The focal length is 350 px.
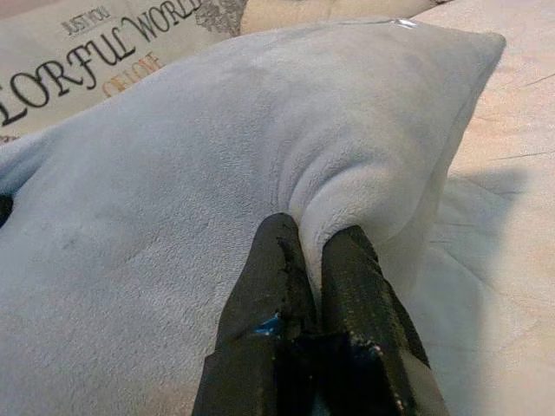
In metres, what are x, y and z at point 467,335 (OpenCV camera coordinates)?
(0.138, 0.094, 0.249)

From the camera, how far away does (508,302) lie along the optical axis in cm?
25.4

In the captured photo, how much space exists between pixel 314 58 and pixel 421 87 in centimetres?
4.7

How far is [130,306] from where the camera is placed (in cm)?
9.6

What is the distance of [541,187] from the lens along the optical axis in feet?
1.053

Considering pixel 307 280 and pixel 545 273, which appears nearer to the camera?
pixel 307 280

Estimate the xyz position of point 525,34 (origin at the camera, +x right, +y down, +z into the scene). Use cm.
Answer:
(42.1, -28.8, 58.4)

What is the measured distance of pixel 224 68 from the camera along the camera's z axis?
0.160 metres

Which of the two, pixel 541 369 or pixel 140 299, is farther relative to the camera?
pixel 541 369

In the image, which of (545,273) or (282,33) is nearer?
(282,33)

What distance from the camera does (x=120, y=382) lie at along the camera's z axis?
82 millimetres

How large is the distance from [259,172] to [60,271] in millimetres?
69

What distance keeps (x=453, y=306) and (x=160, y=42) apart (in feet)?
2.610

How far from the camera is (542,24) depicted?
58.1cm

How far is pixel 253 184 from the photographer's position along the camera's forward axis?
0.372ft

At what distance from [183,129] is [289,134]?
0.045m

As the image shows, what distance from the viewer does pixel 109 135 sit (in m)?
0.155
